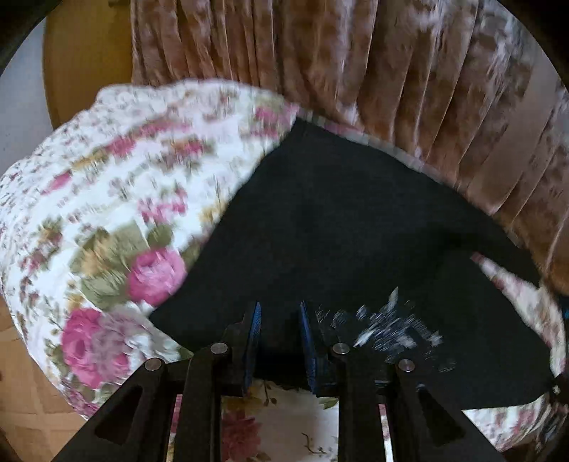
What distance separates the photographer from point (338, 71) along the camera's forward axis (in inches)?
12.26

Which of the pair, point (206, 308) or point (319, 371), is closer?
point (319, 371)

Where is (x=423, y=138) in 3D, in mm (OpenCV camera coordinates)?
(345, -261, 393)

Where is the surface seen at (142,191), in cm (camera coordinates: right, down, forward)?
(-16.0, -6.5, 21.3)

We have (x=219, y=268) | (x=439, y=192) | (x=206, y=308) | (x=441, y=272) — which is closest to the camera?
(x=206, y=308)

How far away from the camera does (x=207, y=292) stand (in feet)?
0.53

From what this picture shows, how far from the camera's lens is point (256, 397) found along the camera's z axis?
121 mm

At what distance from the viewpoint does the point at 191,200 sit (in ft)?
0.73

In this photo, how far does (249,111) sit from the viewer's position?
367 mm

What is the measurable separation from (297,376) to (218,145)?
0.31 metres

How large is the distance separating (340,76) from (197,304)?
1.491 ft

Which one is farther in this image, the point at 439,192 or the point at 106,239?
the point at 439,192

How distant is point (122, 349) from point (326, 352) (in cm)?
14.4

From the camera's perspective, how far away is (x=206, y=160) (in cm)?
26.9

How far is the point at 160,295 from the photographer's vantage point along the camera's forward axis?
151 millimetres

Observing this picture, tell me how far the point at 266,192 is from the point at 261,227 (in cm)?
5.3

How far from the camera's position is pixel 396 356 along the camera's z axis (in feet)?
0.47

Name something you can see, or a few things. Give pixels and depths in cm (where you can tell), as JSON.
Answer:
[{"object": "brown patterned curtain", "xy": [391, 71]}, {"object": "flowered bedspread", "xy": [117, 199], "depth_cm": 19.6}]
